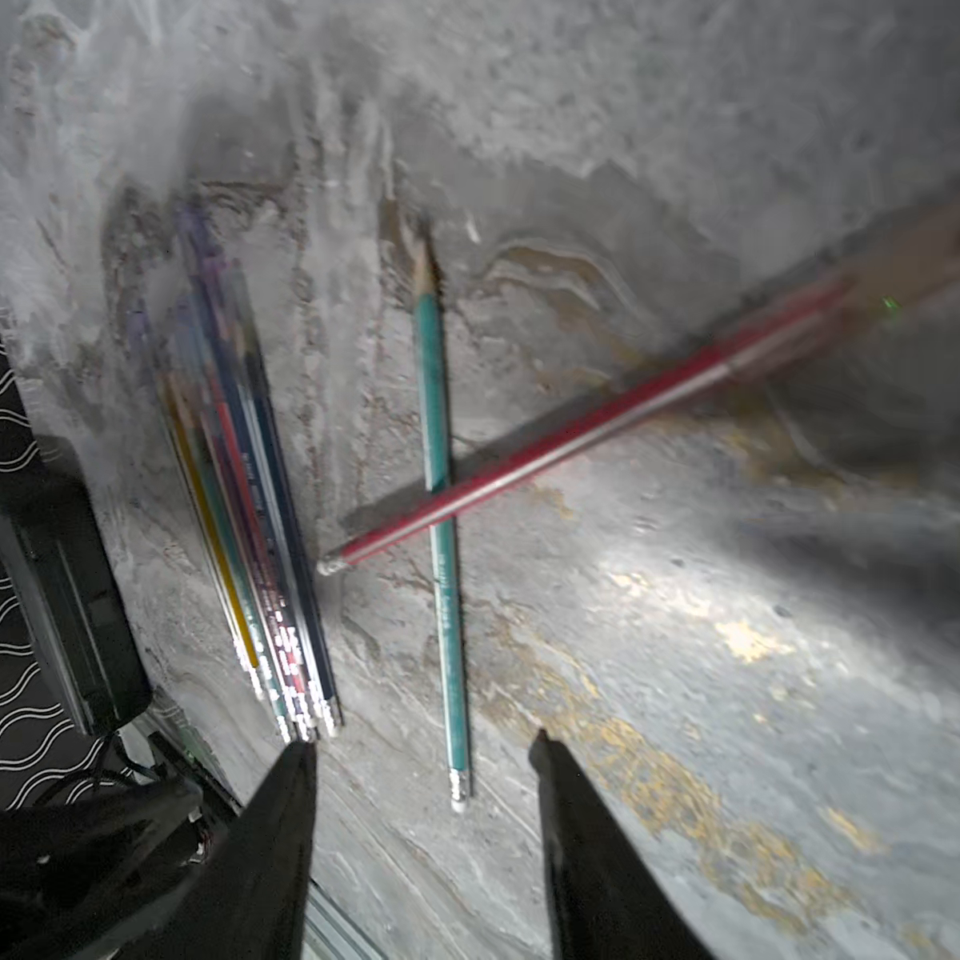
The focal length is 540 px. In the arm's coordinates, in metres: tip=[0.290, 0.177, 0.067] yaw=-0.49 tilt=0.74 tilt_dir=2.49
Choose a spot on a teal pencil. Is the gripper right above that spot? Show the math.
Teal pencil: pixel (428, 322)
Going straight down, the gripper lands at: (600, 615)
Offset right in the picture ≈ -0.057 m
Offset up in the picture ≈ 0.064 m
Picture right, in the arm's axes = (cos(yaw), sin(yaw)) = (cos(-0.49), sin(-0.49)) = (0.882, -0.471)
Picture up, in the arm's axes = (-sin(yaw), cos(yaw)) = (0.471, 0.882)
Move = offset right × picture right + offset up × picture up = -0.057 × (0.882, -0.471) + 0.064 × (0.471, 0.882) = (-0.020, 0.083) m
Goal = tip + move = (0.290, 0.177) + (-0.020, 0.083) = (0.270, 0.260) m
Length of the move = √((-0.020)² + 0.083²) = 0.085 m
Lined up (within 0.02 m)? 0.085 ≥ 0.02, so no
